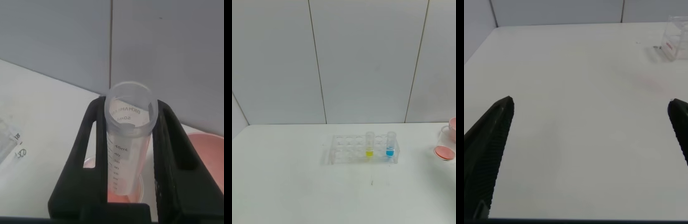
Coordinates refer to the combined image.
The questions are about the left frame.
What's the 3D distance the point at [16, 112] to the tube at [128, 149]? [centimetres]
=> Close to 36.5 centimetres.
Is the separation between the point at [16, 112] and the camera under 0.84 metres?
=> yes
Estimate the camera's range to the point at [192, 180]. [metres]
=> It's 0.075 metres away.
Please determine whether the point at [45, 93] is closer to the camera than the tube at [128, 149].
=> no
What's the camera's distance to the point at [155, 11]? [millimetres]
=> Maybe 277 millimetres.
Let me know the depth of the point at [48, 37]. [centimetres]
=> Looks like 40.0 centimetres.
